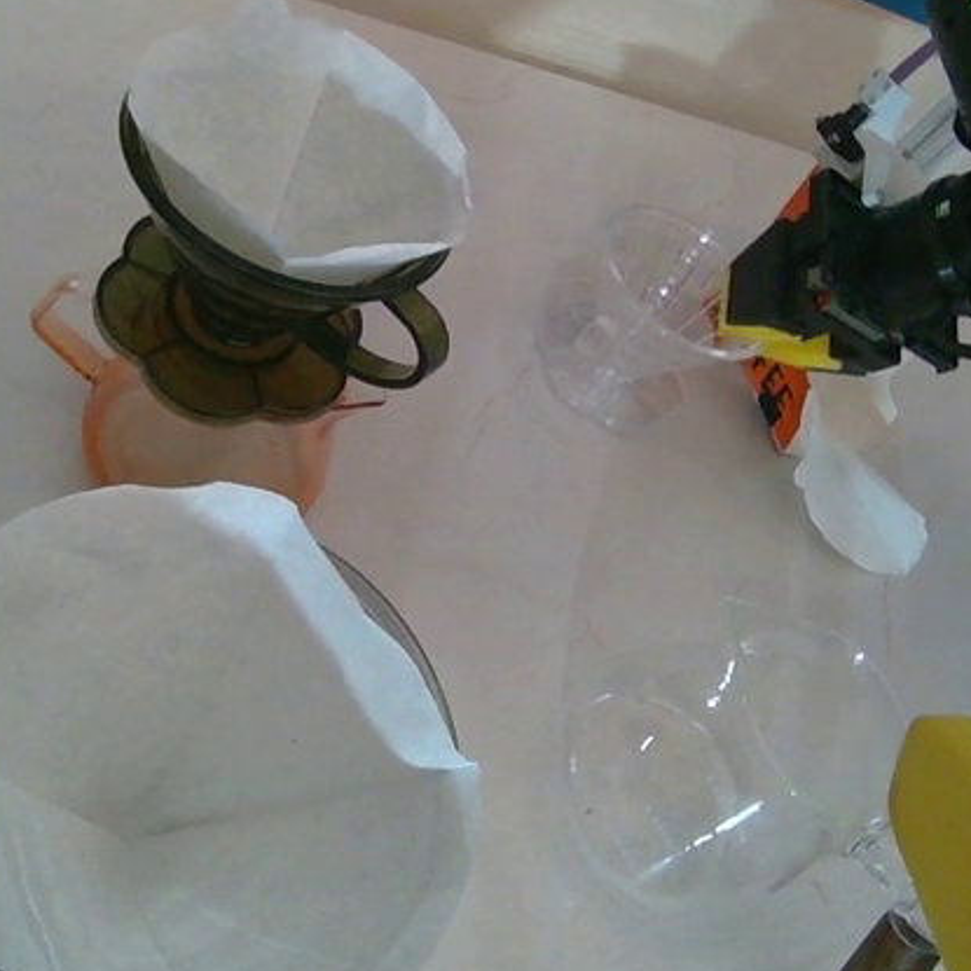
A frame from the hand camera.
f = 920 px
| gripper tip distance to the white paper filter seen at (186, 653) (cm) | 10.8 |
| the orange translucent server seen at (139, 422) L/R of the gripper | left |
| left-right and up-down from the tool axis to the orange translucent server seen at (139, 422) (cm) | left by 11.8, down by 9.1 |
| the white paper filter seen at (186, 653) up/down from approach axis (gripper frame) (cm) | down by 5.3 |
